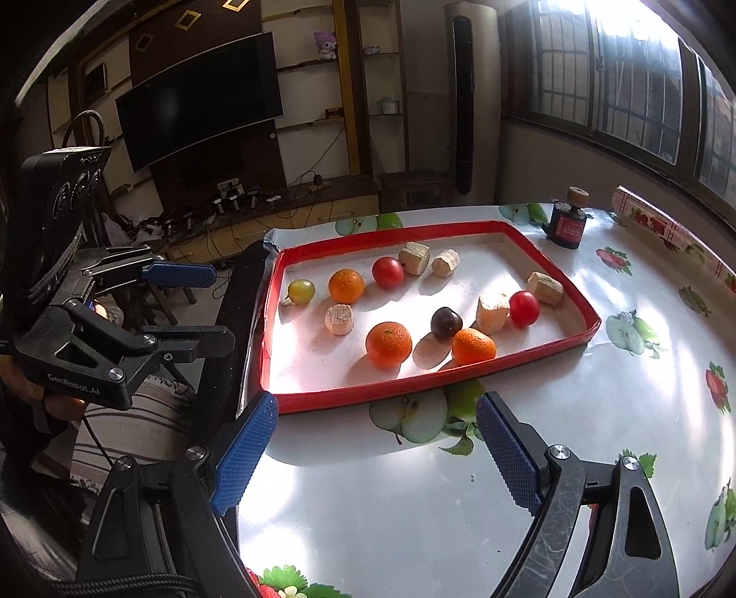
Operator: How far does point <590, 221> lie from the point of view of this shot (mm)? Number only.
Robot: 421
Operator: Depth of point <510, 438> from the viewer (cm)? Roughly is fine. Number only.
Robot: 8
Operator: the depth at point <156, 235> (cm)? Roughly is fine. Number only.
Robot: 161
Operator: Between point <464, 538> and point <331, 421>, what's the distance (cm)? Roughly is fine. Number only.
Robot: 13
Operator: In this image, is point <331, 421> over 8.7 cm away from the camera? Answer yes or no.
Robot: yes
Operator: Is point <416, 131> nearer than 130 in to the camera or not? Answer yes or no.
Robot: yes
